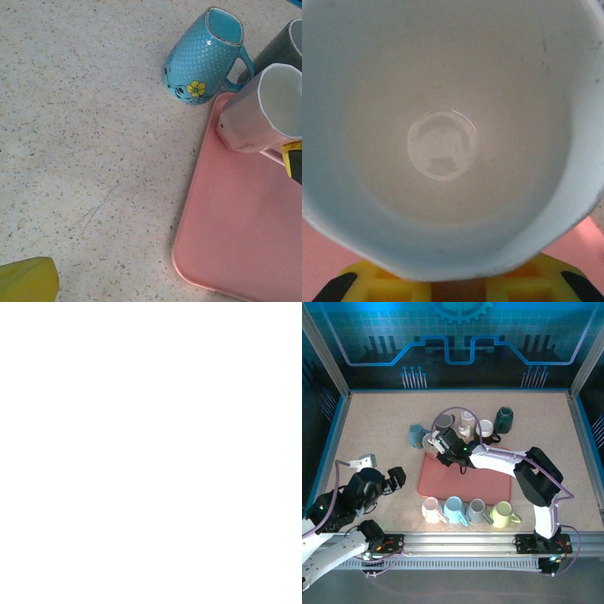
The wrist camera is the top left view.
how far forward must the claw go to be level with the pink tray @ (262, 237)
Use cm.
21.8 centimetres
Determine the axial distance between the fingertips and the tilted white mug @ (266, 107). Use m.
0.228 metres
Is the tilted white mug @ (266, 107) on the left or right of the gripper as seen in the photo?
right
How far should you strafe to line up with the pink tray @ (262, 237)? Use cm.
right 8.8 centimetres
